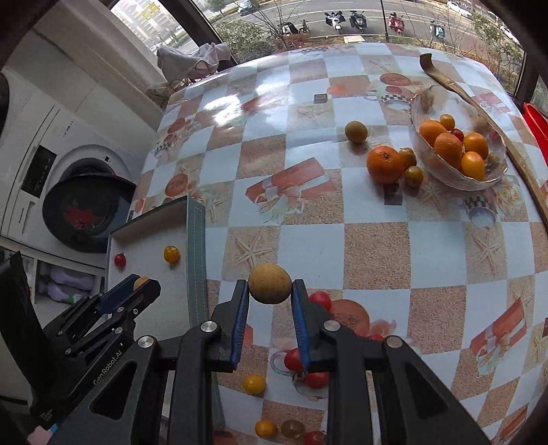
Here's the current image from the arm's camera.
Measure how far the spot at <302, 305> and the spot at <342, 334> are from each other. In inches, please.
about 1.0 inches
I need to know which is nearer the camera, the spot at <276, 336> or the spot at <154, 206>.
the spot at <276, 336>
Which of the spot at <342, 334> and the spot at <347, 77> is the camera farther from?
the spot at <347, 77>
